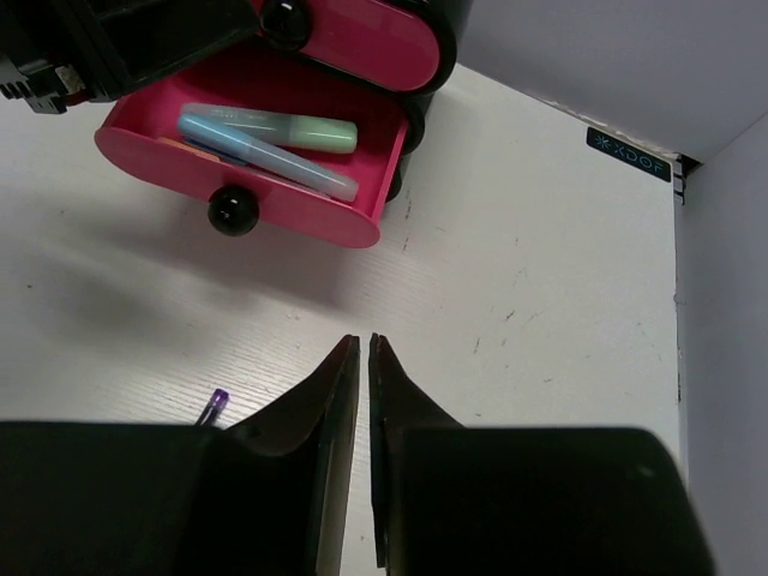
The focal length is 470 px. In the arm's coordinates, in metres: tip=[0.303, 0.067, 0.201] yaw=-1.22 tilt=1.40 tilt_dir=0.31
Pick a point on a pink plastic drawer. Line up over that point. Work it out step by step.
Pink plastic drawer: pixel (246, 77)
Spot straight below the gripper: (307, 454)
Offset right in the image ≈ -0.072 m
Offset up in the image ≈ 0.236 m
Image right, in the arm's axes = (cos(yaw), sin(yaw)) = (cos(-1.22), sin(-1.22)) = (0.344, -0.939)
Image up, in the arm's axes = (-sin(yaw), cos(yaw)) = (0.939, 0.344)
Move = offset right × image right + offset up × image up = -0.072 × (0.344, -0.939) + 0.236 × (0.939, 0.344) = (0.197, 0.149) m
Goal = tip + move = (0.303, 0.067) + (0.197, 0.149) = (0.500, 0.216) m
Distance to move = √(0.197² + 0.149²) = 0.247 m
Already lined up (within 0.02 m)? 0.247 ≥ 0.02, so no
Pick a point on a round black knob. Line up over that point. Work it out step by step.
Round black knob: pixel (233, 209)
Spot straight below the gripper: (307, 454)
Offset right in the image ≈ -0.062 m
Offset up in the image ≈ 0.119 m
Image right, in the arm's axes = (cos(yaw), sin(yaw)) = (cos(-1.22), sin(-1.22)) = (0.344, -0.939)
Image up, in the arm's axes = (-sin(yaw), cos(yaw)) = (0.939, 0.344)
Move = offset right × image right + offset up × image up = -0.062 × (0.344, -0.939) + 0.119 × (0.939, 0.344) = (0.090, 0.099) m
Goal = tip + move = (0.303, 0.067) + (0.090, 0.099) = (0.393, 0.166) m
Distance to move = √(0.090² + 0.099²) = 0.134 m
Already lined up (within 0.02 m)? 0.134 ≥ 0.02, so no
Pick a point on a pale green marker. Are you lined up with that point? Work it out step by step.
Pale green marker: pixel (307, 132)
Spot straight below the gripper: (307, 454)
Offset right in the image ≈ -0.025 m
Offset up in the image ≈ 0.190 m
Image right, in the arm's axes = (cos(yaw), sin(yaw)) = (cos(-1.22), sin(-1.22)) = (0.344, -0.939)
Image up, in the arm's axes = (-sin(yaw), cos(yaw)) = (0.939, 0.344)
Move = offset right × image right + offset up × image up = -0.025 × (0.344, -0.939) + 0.190 × (0.939, 0.344) = (0.170, 0.089) m
Goal = tip + move = (0.303, 0.067) + (0.170, 0.089) = (0.473, 0.156) m
Distance to move = √(0.170² + 0.089²) = 0.192 m
Lined up (within 0.02 m)? 0.192 ≥ 0.02, so no
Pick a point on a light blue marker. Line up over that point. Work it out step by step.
Light blue marker: pixel (222, 138)
Spot straight below the gripper: (307, 454)
Offset right in the image ≈ -0.077 m
Offset up in the image ≈ 0.173 m
Image right, in the arm's axes = (cos(yaw), sin(yaw)) = (cos(-1.22), sin(-1.22)) = (0.344, -0.939)
Image up, in the arm's axes = (-sin(yaw), cos(yaw)) = (0.939, 0.344)
Move = offset right × image right + offset up × image up = -0.077 × (0.344, -0.939) + 0.173 × (0.939, 0.344) = (0.136, 0.132) m
Goal = tip + move = (0.303, 0.067) + (0.136, 0.132) = (0.439, 0.199) m
Distance to move = √(0.136² + 0.132²) = 0.190 m
Already lined up (within 0.02 m)? 0.190 ≥ 0.02, so no
